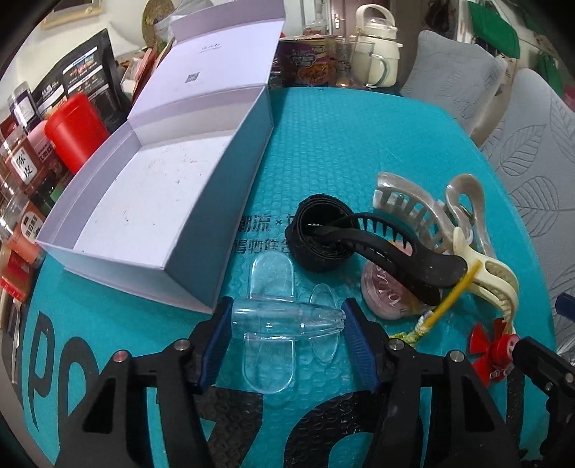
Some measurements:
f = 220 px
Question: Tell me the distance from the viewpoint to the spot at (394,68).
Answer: Looks like 306 mm.

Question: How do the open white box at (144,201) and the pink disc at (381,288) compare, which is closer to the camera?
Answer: I'd say the pink disc.

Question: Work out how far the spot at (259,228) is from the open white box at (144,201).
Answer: 136 mm

